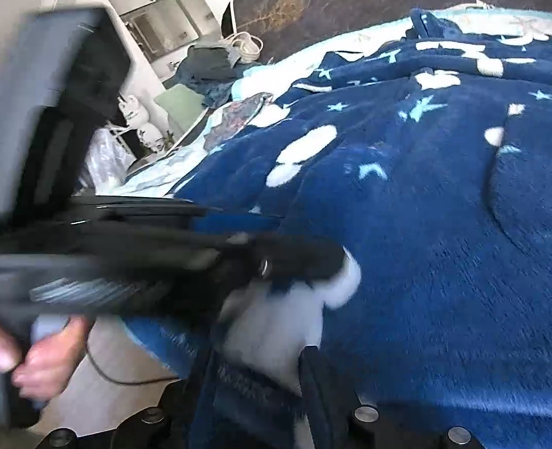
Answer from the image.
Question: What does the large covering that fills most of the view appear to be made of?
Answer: It appears to be made of a soft, plush fabric similar to fleece.

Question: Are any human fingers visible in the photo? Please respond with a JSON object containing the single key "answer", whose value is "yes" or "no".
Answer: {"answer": "yes"}

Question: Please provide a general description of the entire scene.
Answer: A dark blue fabric patterned with white cloud-like shapes and light blue stars is spread across most of the view. Blurry black parts of the gripper occupy the left and lower foreground, and part of a person's hand is visible at the left edge. Crumpled cloth and other assorted items lie in the background.

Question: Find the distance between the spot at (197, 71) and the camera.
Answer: 126cm

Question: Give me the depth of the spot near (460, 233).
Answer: 12cm

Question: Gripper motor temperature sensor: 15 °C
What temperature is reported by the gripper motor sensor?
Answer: The gripper motor sensor reports a temperature of 15 °C.

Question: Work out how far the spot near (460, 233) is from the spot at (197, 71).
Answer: 140cm

